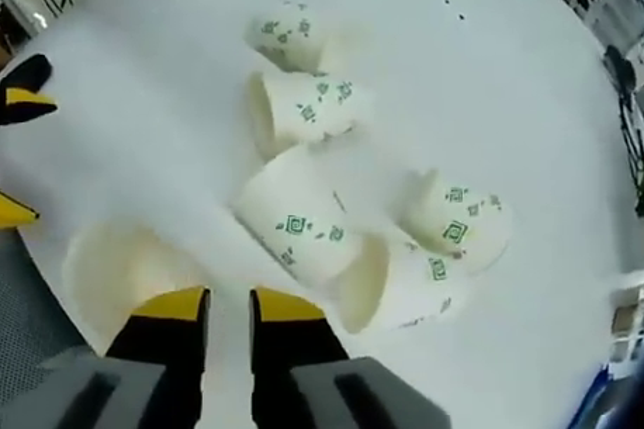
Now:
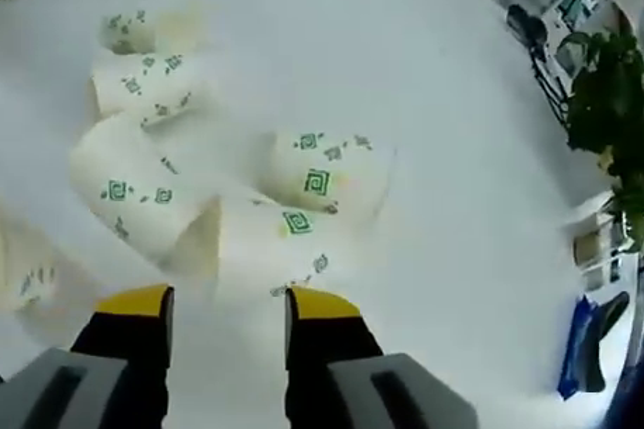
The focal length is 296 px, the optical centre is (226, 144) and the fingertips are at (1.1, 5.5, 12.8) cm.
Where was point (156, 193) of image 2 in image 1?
[331, 230]
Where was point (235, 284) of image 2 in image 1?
[382, 320]
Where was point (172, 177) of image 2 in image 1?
[343, 215]
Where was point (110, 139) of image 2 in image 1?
[293, 173]
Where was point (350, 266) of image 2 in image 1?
[463, 310]
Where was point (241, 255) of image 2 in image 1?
[396, 296]
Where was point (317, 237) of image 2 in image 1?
[449, 283]
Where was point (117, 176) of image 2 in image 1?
[297, 211]
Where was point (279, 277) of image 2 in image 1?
[413, 314]
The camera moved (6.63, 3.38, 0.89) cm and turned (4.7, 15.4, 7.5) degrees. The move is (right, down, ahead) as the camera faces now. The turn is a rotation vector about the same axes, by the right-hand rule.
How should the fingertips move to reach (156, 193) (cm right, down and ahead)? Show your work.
In image 1: (331, 230)
Lens distortion: too large to triangulate
Depth ≈ 16.8 cm
Right of the camera = (x - centre x) × depth / focal length = (156 - 226) × 16.8 / 296 = -4.0 cm
Down from the camera = (y - centre y) × depth / focal length = (193 - 144) × 16.8 / 296 = 2.8 cm
From the fingertips = (right, down, depth) - fingertips = (-4.0, 2.8, 16.8) - (1.1, 5.5, 12.8) = (-5.1, -2.7, 4.0) cm
Between the fingers? no
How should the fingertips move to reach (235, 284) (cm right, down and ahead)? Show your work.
In image 1: (382, 320)
Lens distortion: too large to triangulate
Depth ≈ 14.1 cm
Right of the camera ≈ 0.5 cm
Down from the camera ≈ 7.2 cm
From the fingertips = (right, down, depth) - fingertips = (0.5, 7.2, 14.1) - (1.1, 5.5, 12.8) = (-0.6, 1.7, 1.3) cm
Between the fingers? maybe
